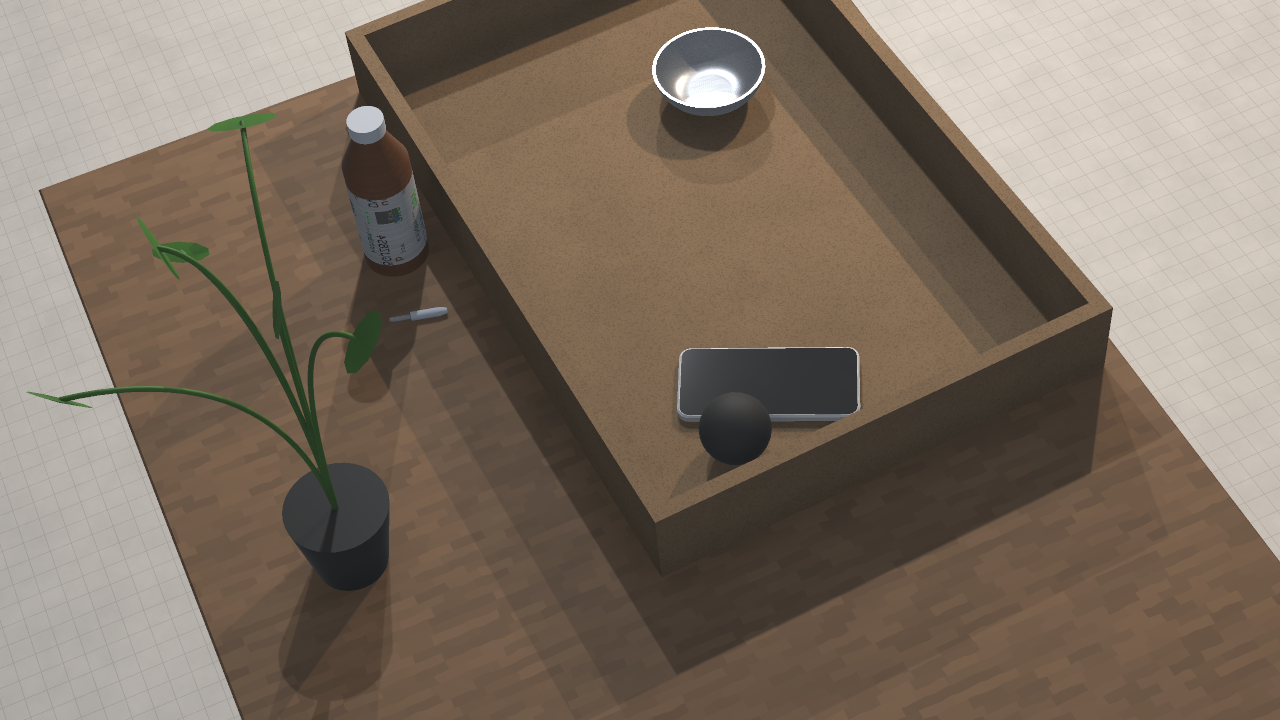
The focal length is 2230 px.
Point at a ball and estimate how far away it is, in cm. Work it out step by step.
Location: (735, 428)
Edges: (699, 428), (771, 428)
Apparent size = 771 - 699 = 72 px
Real size ≈ 5.5 cm
Distance = focal length * real size / apparent size = 2230 * 5.5 / 72 = 170.3 cm
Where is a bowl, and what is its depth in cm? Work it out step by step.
Location: (708, 71)
Edges: (652, 71), (764, 71)
Apparent size = 764 - 652 = 112 px
Real size ≈ 10.0 cm
Distance = focal length * real size / apparent size = 2230 * 10.0 / 112 = 199.1 cm
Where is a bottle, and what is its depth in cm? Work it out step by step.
Location: (383, 196)
Edges: (350, 198), (414, 182)
Apparent size = sqrt((414 - 350)^2 + (198 - 182)^2) = 66 px
Real size ≈ 5.4 cm
Distance = focal length * real size / apparent size = 2230 * 5.4 / 66 = 182.5 cm
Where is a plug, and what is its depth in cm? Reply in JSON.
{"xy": [421, 314], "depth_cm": 186.0}
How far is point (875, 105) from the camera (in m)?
1.96
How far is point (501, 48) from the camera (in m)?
2.05
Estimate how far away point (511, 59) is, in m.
2.04
